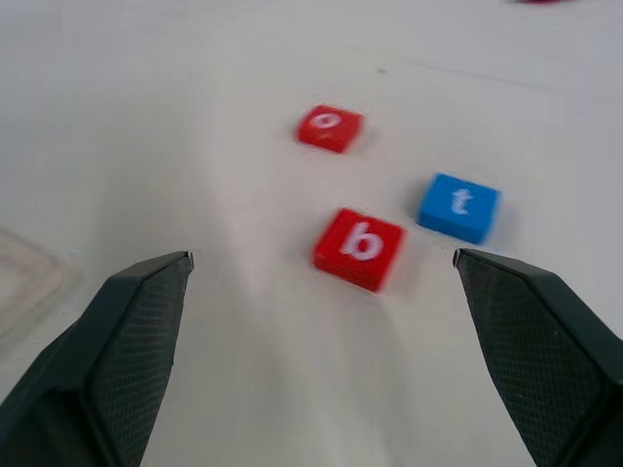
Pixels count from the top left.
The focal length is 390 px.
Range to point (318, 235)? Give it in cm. 16.8 centimeters.
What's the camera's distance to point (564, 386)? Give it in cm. 6.2 centimeters.
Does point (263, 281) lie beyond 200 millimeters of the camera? Nope.
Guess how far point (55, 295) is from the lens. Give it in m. 0.152 meters.
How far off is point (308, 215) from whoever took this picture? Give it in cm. 17.7 centimeters.
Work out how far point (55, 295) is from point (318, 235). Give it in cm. 11.0 centimeters.
